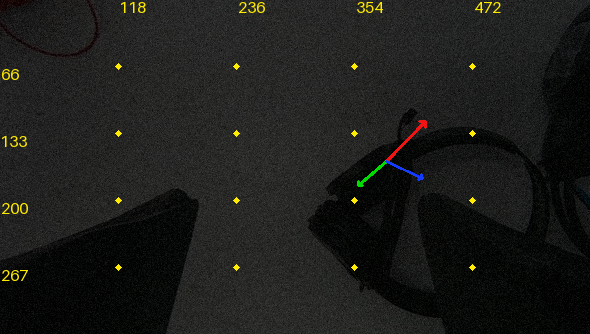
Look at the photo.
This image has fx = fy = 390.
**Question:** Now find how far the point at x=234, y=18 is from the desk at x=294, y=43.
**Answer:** approximately 7.4 cm

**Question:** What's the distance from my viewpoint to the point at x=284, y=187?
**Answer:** approximately 37.7 cm

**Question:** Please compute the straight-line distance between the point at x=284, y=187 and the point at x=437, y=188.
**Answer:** approximately 14.0 cm

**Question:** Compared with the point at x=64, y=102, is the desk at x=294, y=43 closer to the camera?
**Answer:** yes

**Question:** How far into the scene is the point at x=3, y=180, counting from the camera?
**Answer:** approximately 47.0 cm

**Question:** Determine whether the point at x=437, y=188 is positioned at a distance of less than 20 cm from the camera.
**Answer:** no

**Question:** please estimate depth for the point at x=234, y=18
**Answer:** approximately 40.5 cm

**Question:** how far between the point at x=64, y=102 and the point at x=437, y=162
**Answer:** approximately 41.5 cm

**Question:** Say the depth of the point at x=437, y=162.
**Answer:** approximately 34.1 cm

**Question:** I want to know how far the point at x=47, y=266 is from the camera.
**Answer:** approximately 7.9 cm

